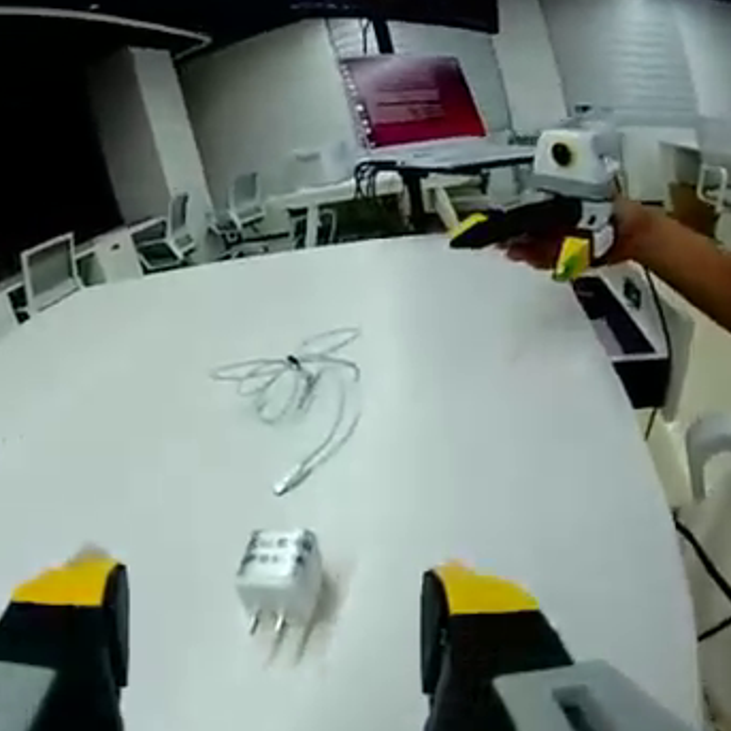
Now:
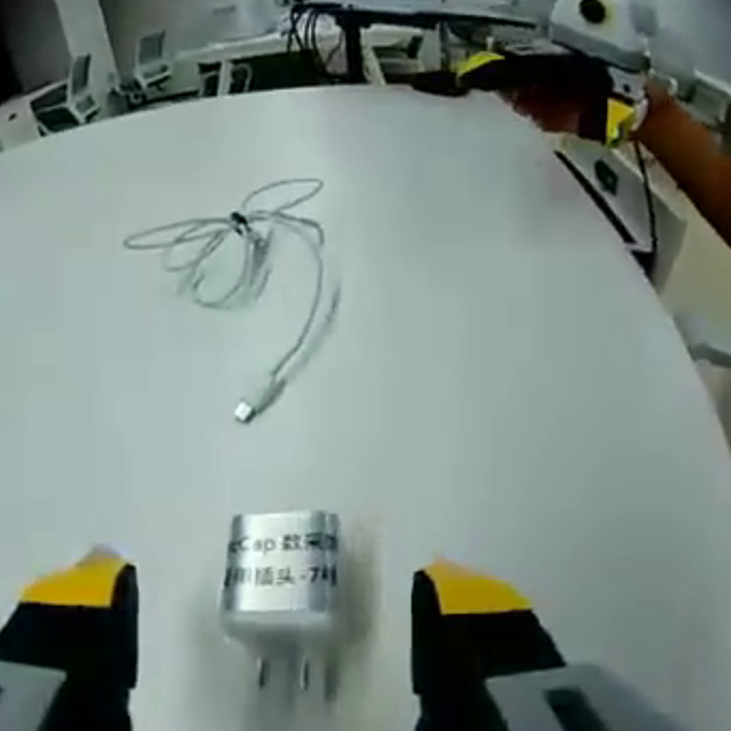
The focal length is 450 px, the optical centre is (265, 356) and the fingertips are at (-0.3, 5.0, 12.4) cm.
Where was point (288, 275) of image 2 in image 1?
[329, 401]
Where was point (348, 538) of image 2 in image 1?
[325, 560]
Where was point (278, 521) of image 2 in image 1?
[279, 533]
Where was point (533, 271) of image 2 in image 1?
[516, 390]
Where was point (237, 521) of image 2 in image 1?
[255, 533]
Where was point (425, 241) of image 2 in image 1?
[432, 373]
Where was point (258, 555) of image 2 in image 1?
[262, 549]
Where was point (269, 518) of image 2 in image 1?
[274, 532]
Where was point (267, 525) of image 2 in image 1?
[272, 534]
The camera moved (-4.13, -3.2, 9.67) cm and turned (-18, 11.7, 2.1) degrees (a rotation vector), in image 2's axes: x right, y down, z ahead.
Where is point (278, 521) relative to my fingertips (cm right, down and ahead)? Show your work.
Match in image 1: (279, 533)
Lens distortion: small
With the camera's turn undone = (279, 533) rotated by (18, -11.7, -2.1) degrees = (191, 385)
Shift in y = 385 − 521 = -136 px
Pixels from centre = 385 − 356 = 29 px
Depth = (focal length × move down − pixels from centre × move ahead) / shift = (450 × (-3.2) − 29 × 9.67) / (-136) = (-1440 − 280.43) / (-136) = -1720.43 / (-136) = 12.7 cm
Right of the camera ≈ 0.4 cm
Down from the camera ≈ 4.8 cm
From the fingertips = (right, down, depth) − fingertips = (0.4, 4.8, 12.7) − (-0.3, 5.0, 12.4) = (0.7, -0.2, 0.3) cm
Between the fingers? yes
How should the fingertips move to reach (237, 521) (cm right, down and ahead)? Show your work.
Match in image 1: (255, 533)
Lens distortion: small
With the camera's turn undone = (255, 533) rotated by (18, -11.7, -2.1) degrees = (168, 387)
Shift in y = 387 − 521 = -134 px
Pixels from centre = 387 − 356 = 31 px
Depth = (focal length × move down − pixels from centre × move ahead) / shift = (450 × (-3.2) − 31 × 9.67) / (-134) = (-1440 − 299.77) / (-134) = -1739.77 / (-134) = 13.0 cm
Right of the camera ≈ -0.8 cm
Down from the camera ≈ 5.0 cm
From the fingertips = (right, down, depth) − fingertips = (-0.8, 5.0, 13.0) − (-0.3, 5.0, 12.4) = (-0.5, 0.0, 0.6) cm
Between the fingers? maybe
